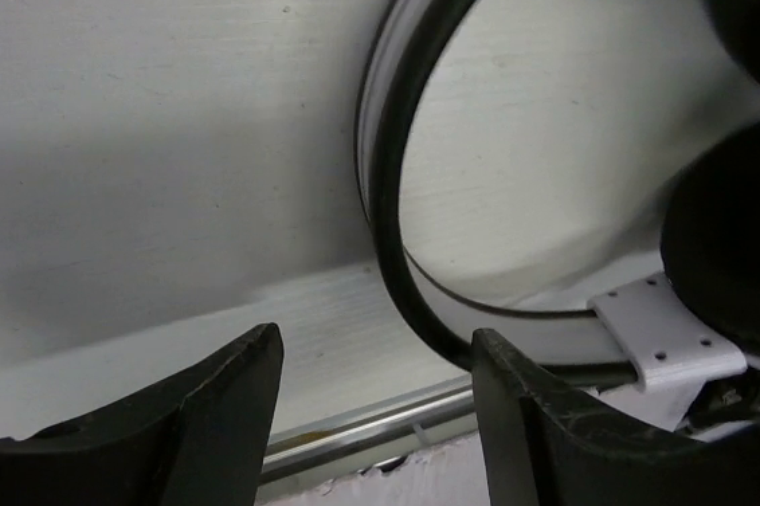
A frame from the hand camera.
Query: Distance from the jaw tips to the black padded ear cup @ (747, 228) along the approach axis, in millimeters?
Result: 45 millimeters
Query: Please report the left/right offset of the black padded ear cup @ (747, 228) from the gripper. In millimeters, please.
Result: right 126 millimeters
